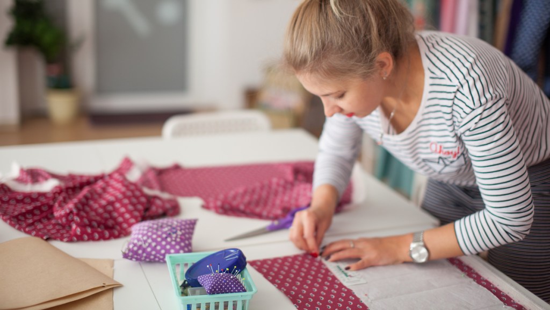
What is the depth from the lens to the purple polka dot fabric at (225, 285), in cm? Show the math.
Edge pixels: (200, 284), (241, 282)
Real size across the line of sight ~ 7.5 cm
Size in the image = sqrt((241 - 200)**2 + (284 - 282)**2) = 41 px
Focal length ~ 540 px
Distance from the camera = focal length * real size / size in the image = 540 * 7.5 / 41 = 98.8 cm
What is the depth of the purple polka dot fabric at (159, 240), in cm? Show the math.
Edge pixels: (122, 250), (192, 250)
Real size across the line of sight ~ 15.5 cm
Size in the image = 192 - 122 = 70 px
Distance from the camera = focal length * real size / size in the image = 540 * 15.5 / 70 = 119.6 cm
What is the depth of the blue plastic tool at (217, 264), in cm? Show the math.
Edge pixels: (181, 284), (246, 263)
Real size across the line of sight ~ 13.6 cm
Size in the image = sqrt((246 - 181)**2 + (284 - 263)**2) = 68 px
Distance from the camera = focal length * real size / size in the image = 540 * 13.6 / 68 = 108.0 cm
